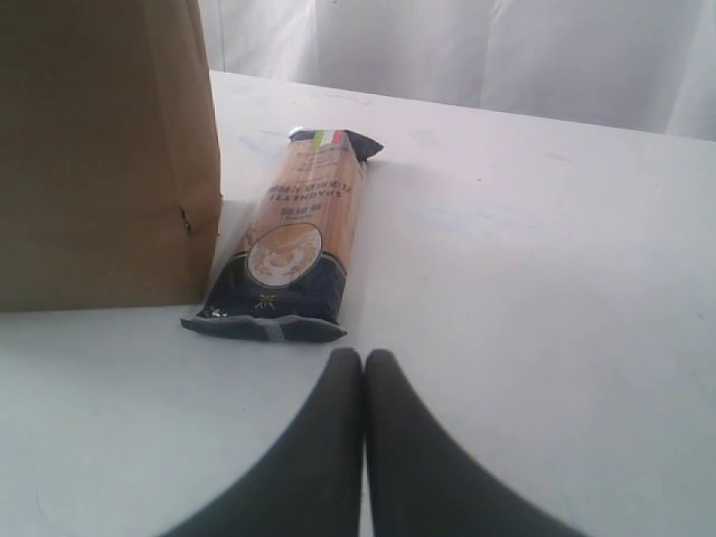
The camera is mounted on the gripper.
**From this vantage point, how far off is point [33, 335], in centimetres? Use a full sentence.**
In this image, the depth of point [33, 335] is roughly 34.7 cm.

**Estimate depth: point [62, 254]. (Unit: centimetres) Use a full sentence.**
The camera is separated from point [62, 254] by 33.0 cm.

**How far away from the viewer does point [366, 110] sit, in centimetres? Use a full sentence.**
Relative to the camera, point [366, 110] sits at a depth of 67.9 cm.

**How far back from the lens is point [133, 323], in centimetres? Use a full sentence.**
From the lens, point [133, 323] is about 35.8 cm away.

